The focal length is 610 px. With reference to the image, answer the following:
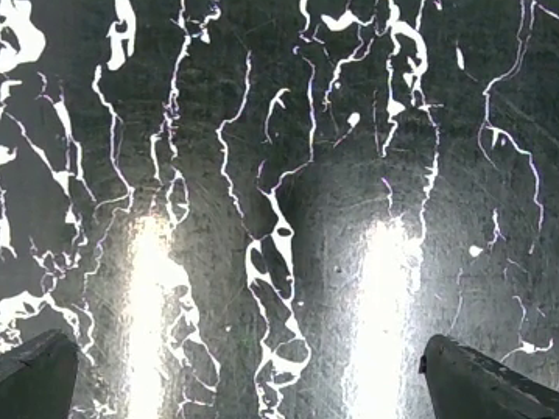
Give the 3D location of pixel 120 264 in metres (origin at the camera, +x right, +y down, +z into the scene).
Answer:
(-0.082, 0.028, 0.309)

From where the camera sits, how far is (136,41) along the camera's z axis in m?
0.31

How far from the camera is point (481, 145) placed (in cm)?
30.9

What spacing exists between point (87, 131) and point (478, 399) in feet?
0.81

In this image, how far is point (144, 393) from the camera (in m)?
0.31

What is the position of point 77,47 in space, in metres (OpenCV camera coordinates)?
(-0.101, -0.080, 0.308)

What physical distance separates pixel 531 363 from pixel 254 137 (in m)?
0.18

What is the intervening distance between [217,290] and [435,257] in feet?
0.37

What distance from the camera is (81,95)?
12.12 inches

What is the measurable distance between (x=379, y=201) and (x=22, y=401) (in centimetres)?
22.6

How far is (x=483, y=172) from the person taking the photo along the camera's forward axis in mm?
309

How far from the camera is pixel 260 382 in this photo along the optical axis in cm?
31.0

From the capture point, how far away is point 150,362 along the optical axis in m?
0.31

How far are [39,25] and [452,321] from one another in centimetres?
25.6

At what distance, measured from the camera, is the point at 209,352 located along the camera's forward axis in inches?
12.21

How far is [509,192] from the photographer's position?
0.31 m

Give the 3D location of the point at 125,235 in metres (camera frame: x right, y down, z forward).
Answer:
(-0.079, 0.014, 0.309)

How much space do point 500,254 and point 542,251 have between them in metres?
0.02
